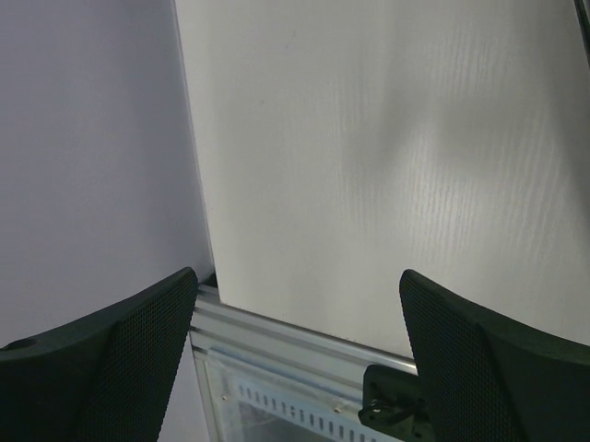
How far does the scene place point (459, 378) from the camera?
9.3 centimetres

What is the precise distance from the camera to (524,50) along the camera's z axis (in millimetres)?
187

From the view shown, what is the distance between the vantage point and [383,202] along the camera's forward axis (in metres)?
0.254

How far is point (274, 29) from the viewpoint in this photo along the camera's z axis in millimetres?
245

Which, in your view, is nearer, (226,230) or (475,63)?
(475,63)

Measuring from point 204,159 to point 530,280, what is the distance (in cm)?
26.6

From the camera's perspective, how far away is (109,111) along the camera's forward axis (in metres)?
0.288

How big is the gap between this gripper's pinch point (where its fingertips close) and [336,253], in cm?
14.3

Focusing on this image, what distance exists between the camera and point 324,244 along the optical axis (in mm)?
291

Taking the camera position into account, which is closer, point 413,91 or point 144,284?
point 413,91

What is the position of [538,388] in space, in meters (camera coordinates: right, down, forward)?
(0.042, 0.029, 0.062)

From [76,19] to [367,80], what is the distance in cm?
21.2

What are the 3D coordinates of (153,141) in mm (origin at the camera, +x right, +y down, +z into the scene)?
(-135, -75, 327)

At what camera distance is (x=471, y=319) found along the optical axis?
0.090m

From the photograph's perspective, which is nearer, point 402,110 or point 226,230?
point 402,110

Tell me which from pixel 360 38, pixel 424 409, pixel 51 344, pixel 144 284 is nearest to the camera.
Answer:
pixel 51 344

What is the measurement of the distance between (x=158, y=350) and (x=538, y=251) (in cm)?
22.1

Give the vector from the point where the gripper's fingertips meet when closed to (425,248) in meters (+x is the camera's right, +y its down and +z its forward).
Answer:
(0.088, -0.003, 0.103)

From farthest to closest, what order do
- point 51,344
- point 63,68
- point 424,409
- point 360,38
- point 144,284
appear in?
1. point 144,284
2. point 424,409
3. point 63,68
4. point 360,38
5. point 51,344

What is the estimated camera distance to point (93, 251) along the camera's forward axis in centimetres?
29.7

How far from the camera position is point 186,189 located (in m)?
0.344

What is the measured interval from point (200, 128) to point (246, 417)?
1.105 ft

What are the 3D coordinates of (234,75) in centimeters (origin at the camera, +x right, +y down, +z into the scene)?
(-5.1, -11.3, 27.3)

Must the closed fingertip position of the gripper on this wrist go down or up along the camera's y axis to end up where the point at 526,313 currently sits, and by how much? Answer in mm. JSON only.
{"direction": "down", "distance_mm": 39}

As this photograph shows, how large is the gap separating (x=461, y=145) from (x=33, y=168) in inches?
11.19

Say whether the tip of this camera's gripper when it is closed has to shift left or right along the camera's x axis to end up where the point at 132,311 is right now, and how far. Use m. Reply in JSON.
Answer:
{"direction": "left", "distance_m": 0.043}

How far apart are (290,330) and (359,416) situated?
0.328 feet
